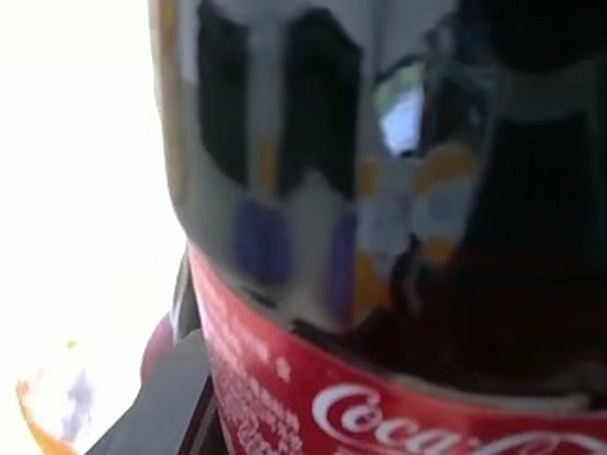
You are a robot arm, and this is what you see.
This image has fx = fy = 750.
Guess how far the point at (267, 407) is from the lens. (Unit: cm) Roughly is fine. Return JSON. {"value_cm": 6}
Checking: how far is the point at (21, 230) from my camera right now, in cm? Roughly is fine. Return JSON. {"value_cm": 38}
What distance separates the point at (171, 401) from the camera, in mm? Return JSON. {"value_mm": 72}
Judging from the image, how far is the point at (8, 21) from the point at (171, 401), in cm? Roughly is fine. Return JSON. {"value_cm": 52}
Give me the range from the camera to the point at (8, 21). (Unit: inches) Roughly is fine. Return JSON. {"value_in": 21}
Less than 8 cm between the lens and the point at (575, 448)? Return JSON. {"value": true}
